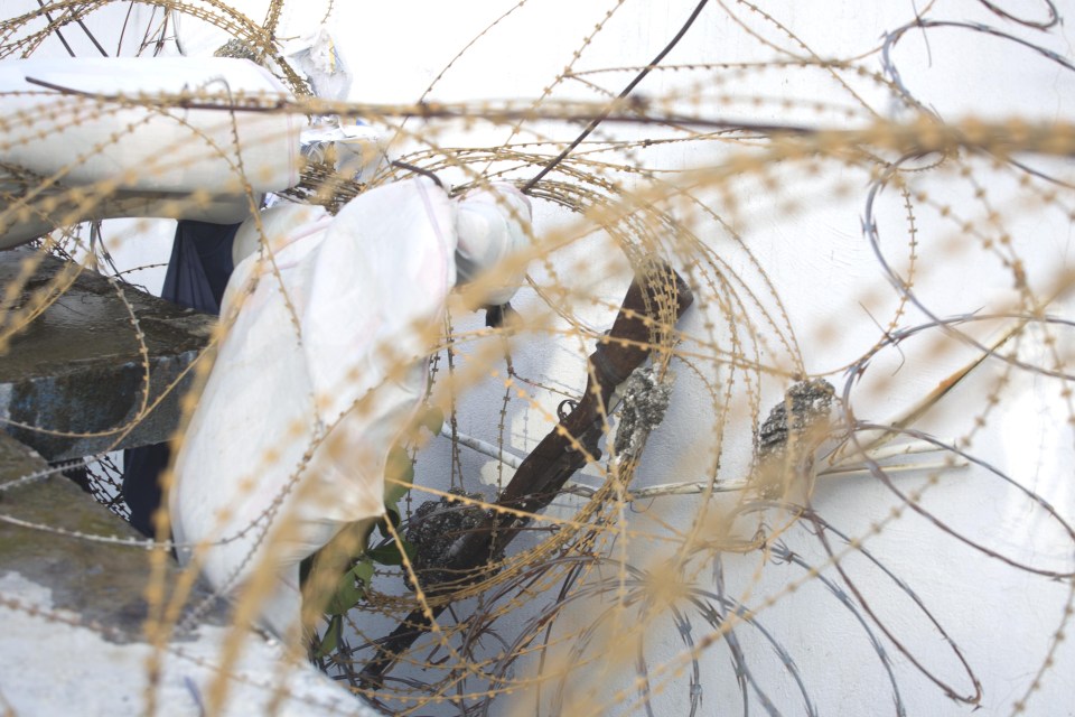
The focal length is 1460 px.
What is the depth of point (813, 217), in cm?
279.0
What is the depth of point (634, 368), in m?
2.784
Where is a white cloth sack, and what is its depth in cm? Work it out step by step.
Pixel: (317, 380)
Opposite edges: (216, 588), (411, 182)
Span in pixels = sqrt((411 - 216)^2 + (588 - 182)^2) = 450 px
Physical span ≈ 70.0 cm
Depth = focal length * physical span / span in pixels = 1460 * 70.0 / 450 = 227.1 cm
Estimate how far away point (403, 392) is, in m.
2.233
